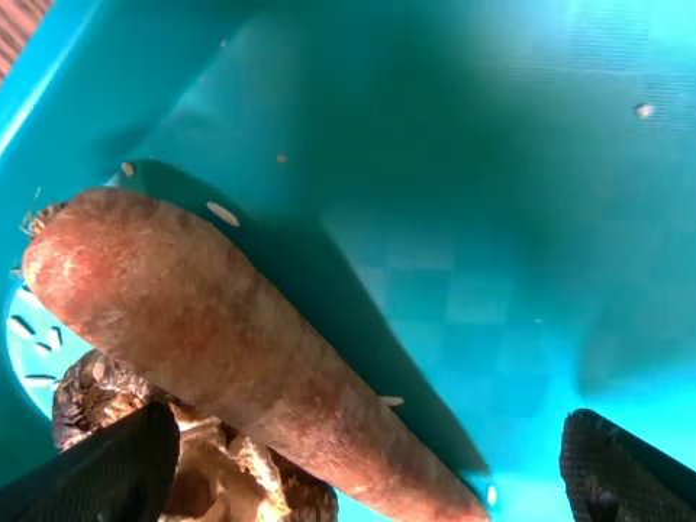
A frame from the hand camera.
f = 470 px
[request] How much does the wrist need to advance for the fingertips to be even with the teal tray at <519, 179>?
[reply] 11 millimetres more.
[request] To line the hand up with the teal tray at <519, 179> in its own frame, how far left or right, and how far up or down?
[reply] It's 27 millimetres right and 49 millimetres up.
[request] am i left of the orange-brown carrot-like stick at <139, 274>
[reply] no
